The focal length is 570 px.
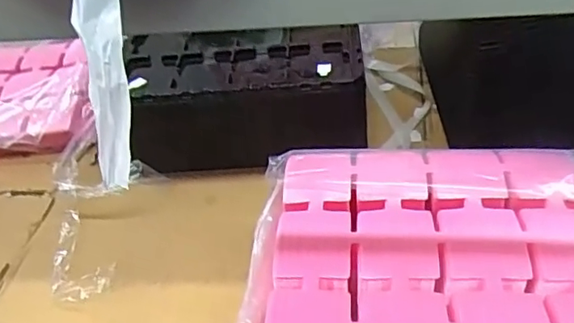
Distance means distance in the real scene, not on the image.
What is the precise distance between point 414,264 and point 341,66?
34.6cm

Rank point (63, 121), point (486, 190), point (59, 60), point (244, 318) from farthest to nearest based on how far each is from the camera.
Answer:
point (59, 60) → point (63, 121) → point (486, 190) → point (244, 318)

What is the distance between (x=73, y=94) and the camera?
2.959ft

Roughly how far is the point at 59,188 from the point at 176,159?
17.3 cm

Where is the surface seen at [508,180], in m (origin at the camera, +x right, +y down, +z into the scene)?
(0.234, 0.020, 0.603)

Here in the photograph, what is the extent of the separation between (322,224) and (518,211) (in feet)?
0.648

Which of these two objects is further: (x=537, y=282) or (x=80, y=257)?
(x=80, y=257)

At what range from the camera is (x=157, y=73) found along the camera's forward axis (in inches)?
32.29

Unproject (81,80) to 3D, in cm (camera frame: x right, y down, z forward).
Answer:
(-32.8, -13.0, 91.1)

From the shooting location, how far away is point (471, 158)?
63.2 centimetres

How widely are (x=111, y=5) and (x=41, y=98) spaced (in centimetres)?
78.0

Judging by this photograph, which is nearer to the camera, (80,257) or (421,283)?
(421,283)

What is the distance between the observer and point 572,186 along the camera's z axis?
0.568 metres

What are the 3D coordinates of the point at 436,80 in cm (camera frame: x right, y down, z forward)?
(23.4, -12.8, 89.7)

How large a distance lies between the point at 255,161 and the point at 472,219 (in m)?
0.304

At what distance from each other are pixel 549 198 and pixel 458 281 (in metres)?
0.148

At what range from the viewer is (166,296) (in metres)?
0.702

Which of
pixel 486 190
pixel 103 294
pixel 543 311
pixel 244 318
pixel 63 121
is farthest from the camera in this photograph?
pixel 63 121

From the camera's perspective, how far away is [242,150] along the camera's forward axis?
76.4 cm

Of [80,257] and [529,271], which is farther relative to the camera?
[80,257]

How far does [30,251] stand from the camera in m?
0.748

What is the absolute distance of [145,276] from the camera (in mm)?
718

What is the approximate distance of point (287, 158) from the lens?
2.186 feet
